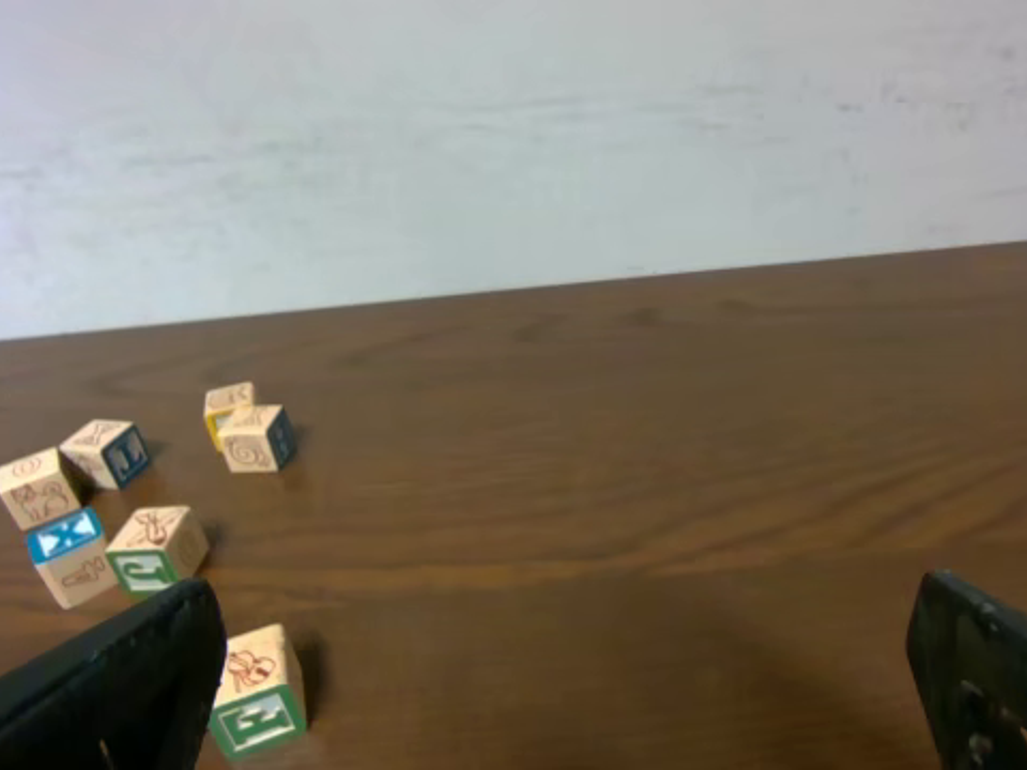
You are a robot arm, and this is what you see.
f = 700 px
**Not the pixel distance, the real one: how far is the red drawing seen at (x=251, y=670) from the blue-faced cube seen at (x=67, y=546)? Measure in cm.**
About 14 centimeters.

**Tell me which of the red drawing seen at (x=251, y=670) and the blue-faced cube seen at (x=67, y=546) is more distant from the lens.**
The blue-faced cube.

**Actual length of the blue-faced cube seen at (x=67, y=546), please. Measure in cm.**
About 4 centimeters.

